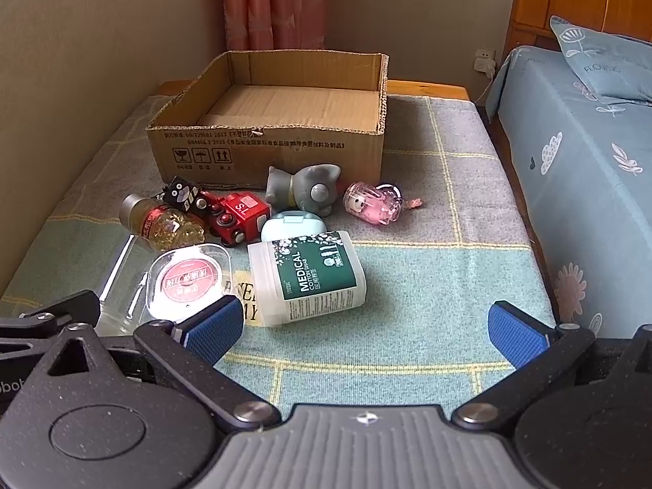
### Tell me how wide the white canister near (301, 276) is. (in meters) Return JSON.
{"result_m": 0.082}

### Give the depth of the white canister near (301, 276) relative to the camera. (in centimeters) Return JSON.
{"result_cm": 27.5}

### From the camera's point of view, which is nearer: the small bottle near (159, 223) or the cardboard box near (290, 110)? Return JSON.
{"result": "small bottle"}

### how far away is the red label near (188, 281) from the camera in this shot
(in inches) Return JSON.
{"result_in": 10.5}

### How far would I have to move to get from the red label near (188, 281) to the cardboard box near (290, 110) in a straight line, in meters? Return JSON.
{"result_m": 0.314}

